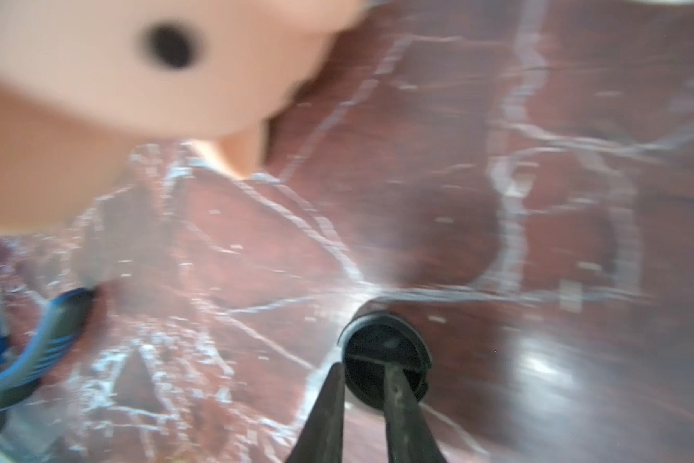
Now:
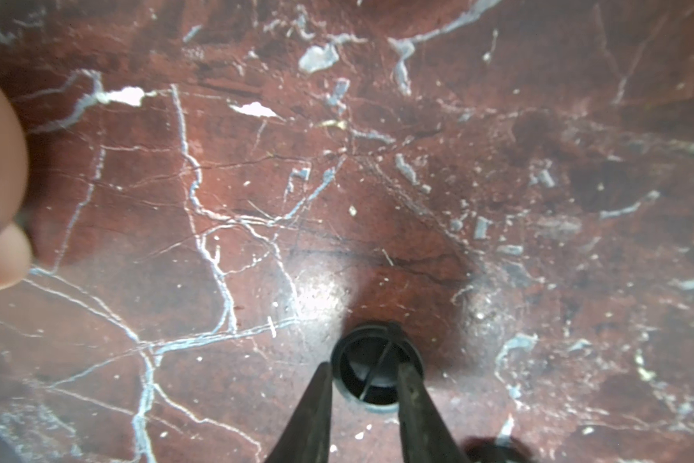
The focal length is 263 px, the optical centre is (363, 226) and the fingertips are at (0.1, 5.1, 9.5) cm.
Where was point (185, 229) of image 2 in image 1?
[482, 147]
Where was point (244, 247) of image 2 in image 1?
[572, 180]
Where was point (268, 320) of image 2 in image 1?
[570, 286]
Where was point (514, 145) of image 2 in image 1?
out of view
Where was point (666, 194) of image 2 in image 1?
out of view
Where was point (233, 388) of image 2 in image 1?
[472, 368]
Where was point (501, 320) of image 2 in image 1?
out of view
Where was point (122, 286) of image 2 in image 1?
[363, 209]
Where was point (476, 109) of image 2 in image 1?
out of view
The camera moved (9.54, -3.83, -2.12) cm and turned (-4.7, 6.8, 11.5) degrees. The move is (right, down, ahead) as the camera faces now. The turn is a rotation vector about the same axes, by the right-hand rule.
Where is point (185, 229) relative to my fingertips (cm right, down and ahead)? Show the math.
In image 1: (482, 147)
Lens distortion: small
Without the rotation = (482, 147) rotated by (4.7, -6.8, -11.5) degrees = (430, 108)
Disparity in x = 430 - 185 = 245 px
Pixels from centre = 430 - 363 = 67 px
Depth = (focal length · move right - pixels from centre · move ahead) / disparity = (263 · 9.54 - 67 · (-2.12)) / 245 = (2509.02 - (-142.04)) / 245 = 2651.06 / 245 = 10.8 cm
Right of the camera = (x - centre x) · depth / focal length = (185 - 363) · 10.8 / 263 = -7.3 cm
Down from the camera = (y - centre y) · depth / focal length = (229 - 226) · 10.8 / 263 = 0.1 cm
Offset = (right, down, depth) - fingertips = (-7.3, 0.1, 10.8) - (0.1, 5.1, 9.5) = (-7.4, -5.0, 1.3) cm
Between the fingers? no
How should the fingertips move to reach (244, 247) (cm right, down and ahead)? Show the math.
In image 1: (572, 180)
Lens distortion: small
Without the rotation = (572, 180) rotated by (4.7, -6.8, -11.5) degrees = (515, 126)
Disparity in x = 515 - 244 = 271 px
Pixels from centre = 515 - 363 = 152 px
Depth = (focal length · move right - pixels from centre · move ahead) / disparity = (263 · 9.54 - 152 · (-2.12)) / 271 = (2509.02 - (-322.24)) / 271 = 2831.26 / 271 = 10.4 cm
Right of the camera = (x - centre x) · depth / focal length = (244 - 363) · 10.4 / 263 = -4.7 cm
Down from the camera = (y - centre y) · depth / focal length = (247 - 226) · 10.4 / 263 = 0.8 cm
Offset = (right, down, depth) - fingertips = (-4.7, 0.8, 10.4) - (0.1, 5.1, 9.5) = (-4.8, -4.3, 0.9) cm
Between the fingers? no
